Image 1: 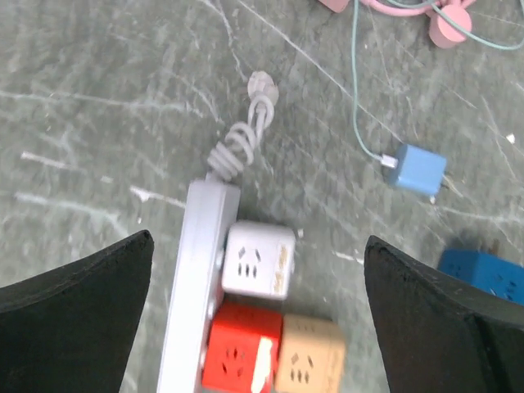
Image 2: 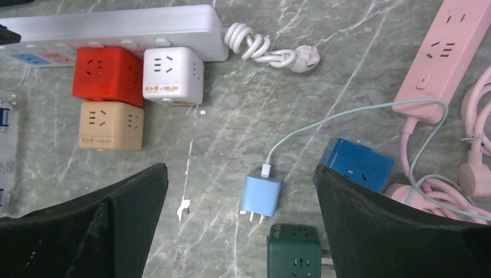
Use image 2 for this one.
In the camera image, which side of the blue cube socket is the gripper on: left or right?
left
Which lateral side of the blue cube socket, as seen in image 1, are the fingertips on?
left
